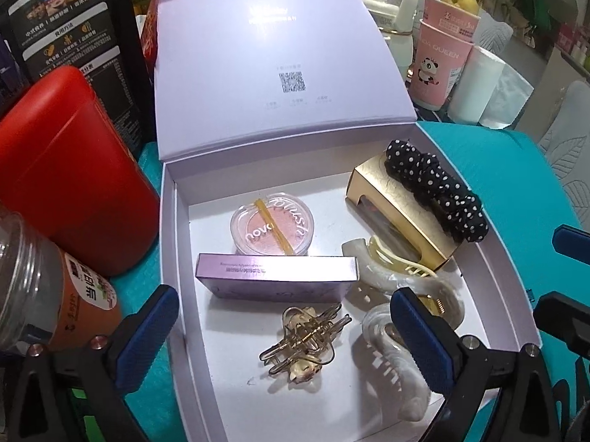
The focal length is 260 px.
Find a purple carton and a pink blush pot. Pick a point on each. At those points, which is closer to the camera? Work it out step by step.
Purple carton: at (278, 277), depth ≈ 13.1 cm
Pink blush pot: at (266, 230), depth ≈ 16.5 cm
Depths: 13.1 < 16.5
Closer to the camera: purple carton
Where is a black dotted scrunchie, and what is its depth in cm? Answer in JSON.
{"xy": [434, 189], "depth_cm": 15.8}
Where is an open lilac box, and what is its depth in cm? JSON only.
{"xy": [183, 247], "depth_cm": 17.6}
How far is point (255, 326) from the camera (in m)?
0.163
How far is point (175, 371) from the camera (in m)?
0.100
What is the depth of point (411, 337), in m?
0.081
